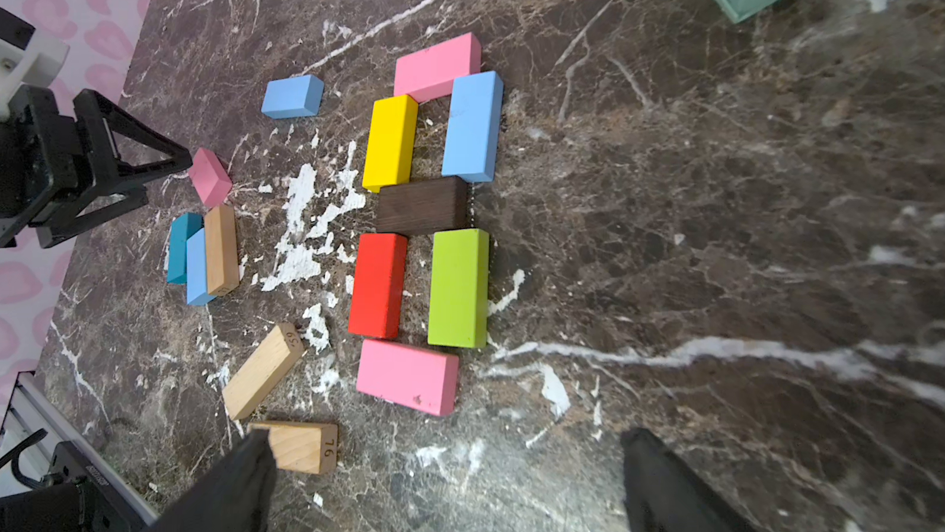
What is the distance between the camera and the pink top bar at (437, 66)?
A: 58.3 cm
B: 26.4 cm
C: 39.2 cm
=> B: 26.4 cm
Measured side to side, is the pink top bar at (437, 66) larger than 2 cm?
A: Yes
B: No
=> A: Yes
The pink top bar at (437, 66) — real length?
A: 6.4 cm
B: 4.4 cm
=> A: 6.4 cm
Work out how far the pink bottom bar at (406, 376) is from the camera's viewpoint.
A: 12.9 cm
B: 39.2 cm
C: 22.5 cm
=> C: 22.5 cm
